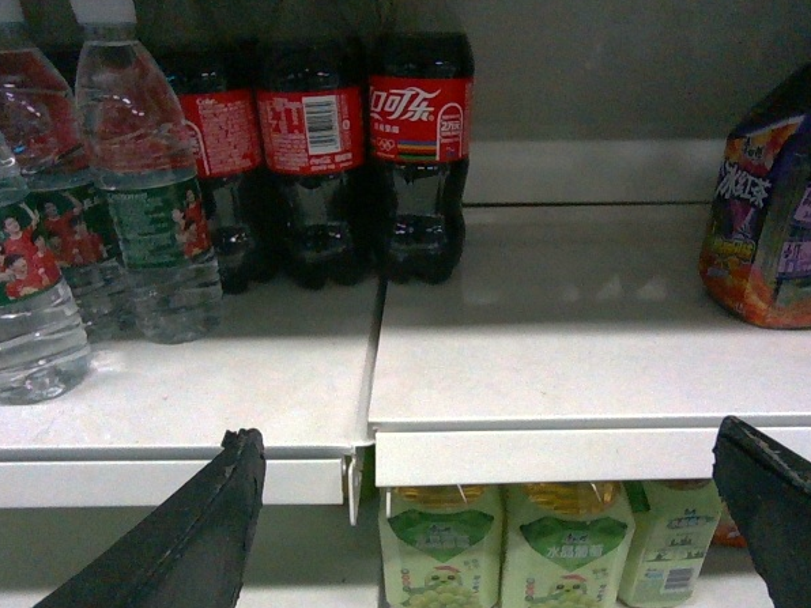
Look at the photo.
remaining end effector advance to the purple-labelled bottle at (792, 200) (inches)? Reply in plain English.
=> The fingertips would come level with the purple-labelled bottle at (792, 200) after a forward move of 10.5 inches.
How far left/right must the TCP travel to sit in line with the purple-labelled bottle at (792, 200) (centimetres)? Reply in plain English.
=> Lining my fingers up with the purple-labelled bottle at (792, 200) takes a sideways move of 21.7 centimetres right.
